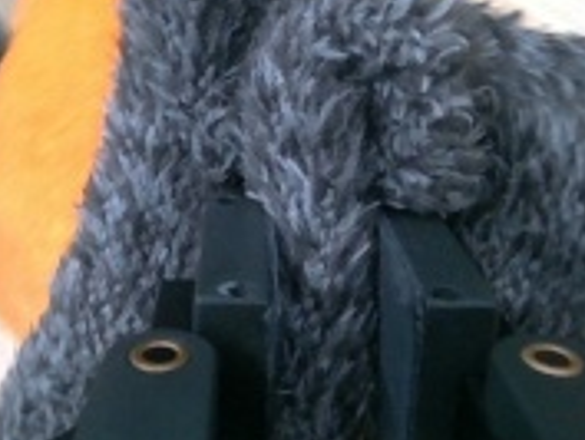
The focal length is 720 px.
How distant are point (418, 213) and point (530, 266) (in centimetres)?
1.7

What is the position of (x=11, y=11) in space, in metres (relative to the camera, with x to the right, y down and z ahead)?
(-0.128, -0.095, 0.315)

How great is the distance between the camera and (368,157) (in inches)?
3.40

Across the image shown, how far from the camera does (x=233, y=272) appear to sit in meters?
0.08

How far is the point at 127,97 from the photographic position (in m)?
0.09

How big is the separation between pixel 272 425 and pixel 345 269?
0.02 meters

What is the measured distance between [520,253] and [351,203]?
24 millimetres

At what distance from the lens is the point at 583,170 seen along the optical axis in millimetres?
89

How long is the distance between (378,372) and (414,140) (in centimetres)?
2.8

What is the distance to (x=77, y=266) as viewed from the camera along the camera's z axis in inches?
3.73

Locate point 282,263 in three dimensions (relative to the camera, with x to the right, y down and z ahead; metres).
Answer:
(-0.001, 0.005, 0.087)

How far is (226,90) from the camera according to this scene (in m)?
0.09

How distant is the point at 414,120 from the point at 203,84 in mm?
26

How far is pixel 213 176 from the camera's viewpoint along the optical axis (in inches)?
3.58

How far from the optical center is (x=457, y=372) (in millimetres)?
75

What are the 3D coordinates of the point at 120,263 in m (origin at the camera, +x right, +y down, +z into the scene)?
(-0.022, 0.006, 0.093)

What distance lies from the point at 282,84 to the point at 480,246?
33mm

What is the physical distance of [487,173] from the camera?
0.09 meters
